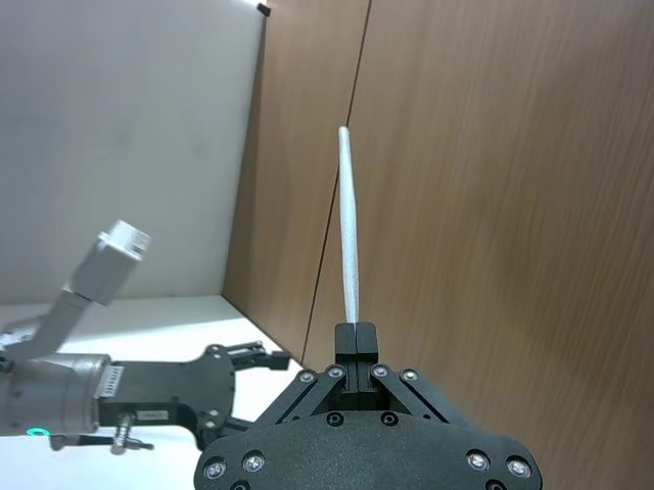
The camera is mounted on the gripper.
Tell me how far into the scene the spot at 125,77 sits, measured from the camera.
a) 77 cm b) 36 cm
a
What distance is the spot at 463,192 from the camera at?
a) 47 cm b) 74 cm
a
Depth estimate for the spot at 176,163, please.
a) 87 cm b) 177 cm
a
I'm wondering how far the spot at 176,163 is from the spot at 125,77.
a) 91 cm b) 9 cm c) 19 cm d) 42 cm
c
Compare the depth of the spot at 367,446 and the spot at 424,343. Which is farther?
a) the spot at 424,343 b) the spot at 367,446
a
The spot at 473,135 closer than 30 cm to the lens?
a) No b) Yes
a
